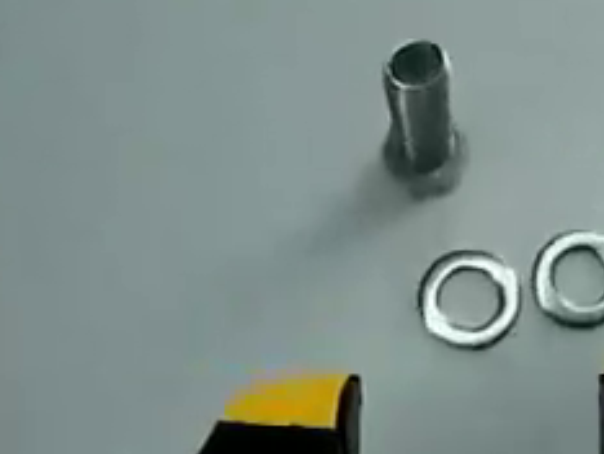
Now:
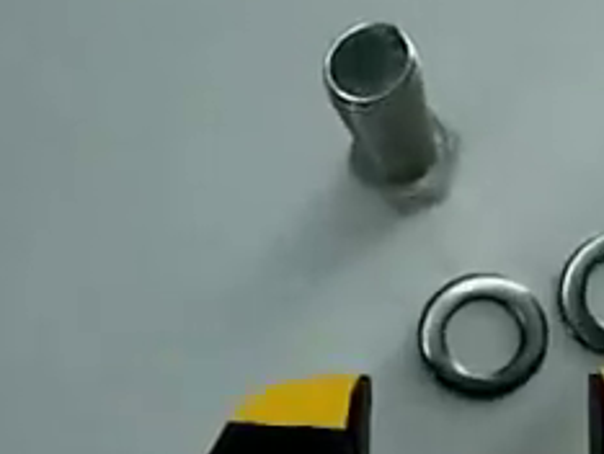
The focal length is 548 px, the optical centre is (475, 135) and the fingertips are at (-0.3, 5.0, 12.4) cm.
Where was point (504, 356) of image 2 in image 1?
[485, 317]
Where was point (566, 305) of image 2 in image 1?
[539, 283]
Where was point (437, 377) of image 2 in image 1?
[429, 332]
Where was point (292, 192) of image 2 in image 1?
[322, 173]
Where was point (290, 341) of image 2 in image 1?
[304, 306]
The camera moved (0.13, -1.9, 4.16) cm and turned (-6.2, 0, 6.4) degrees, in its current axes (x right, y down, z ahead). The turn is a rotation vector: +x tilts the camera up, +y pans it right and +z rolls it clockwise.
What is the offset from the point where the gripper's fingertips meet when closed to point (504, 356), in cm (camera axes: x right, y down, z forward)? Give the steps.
Match in image 1: (485, 317)
Lens distortion: noticeable, but triangulation still works here
With the camera's turn undone = (485, 317) rotated by (6.2, 0, -6.4) degrees = (501, 251)
Parallax in y = 251 - 356 = -105 px
Pixels from centre = 251 - 135 = 116 px
Depth = (focal length * move down - pixels from centre * move ahead) / parallax = (548 * (-1.9) - 116 * 4.16) / (-105) = (-1041.2 - 482.56) / (-105) = -1523.76 / (-105) = 14.5 cm
Right of the camera ~ 0.8 cm
Down from the camera ~ 6.2 cm
From the fingertips = (right, down, depth) - fingertips = (0.8, 6.2, 14.5) - (-0.3, 5.0, 12.4) = (1.1, 1.2, 2.1) cm
Is that point where the fingertips would close? no
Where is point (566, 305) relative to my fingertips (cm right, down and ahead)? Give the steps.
Match in image 1: (539, 283)
Lens distortion: small
With the camera's turn undone = (539, 283) rotated by (6.2, 0, -6.4) degrees = (550, 213)
Parallax in y = 213 - 305 = -92 px
Pixels from centre = 213 - 135 = 78 px
Depth = (focal length * move down - pixels from centre * move ahead) / parallax = (548 * (-1.9) - 78 * 4.16) / (-92) = (-1041.2 - 324.48) / (-92) = -1365.68 / (-92) = 14.8 cm
Right of the camera ~ 2.6 cm
Down from the camera ~ 4.8 cm
From the fingertips = (right, down, depth) - fingertips = (2.6, 4.8, 14.8) - (-0.3, 5.0, 12.4) = (2.9, -0.2, 2.4) cm
Is that point where the fingertips would close? no
